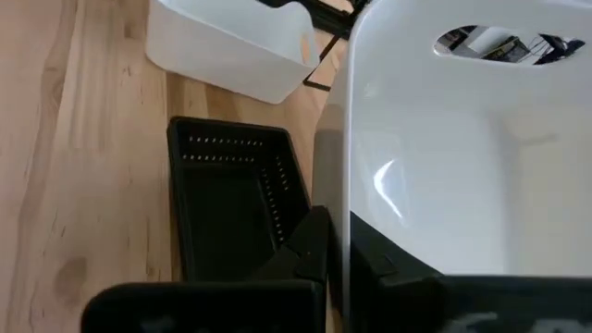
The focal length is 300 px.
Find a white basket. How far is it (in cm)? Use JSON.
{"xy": [237, 44], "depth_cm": 32.7}
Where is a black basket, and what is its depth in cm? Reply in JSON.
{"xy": [241, 206], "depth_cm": 29.6}
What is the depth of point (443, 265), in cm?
18.1
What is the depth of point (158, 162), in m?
0.285
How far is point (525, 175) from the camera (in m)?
0.199
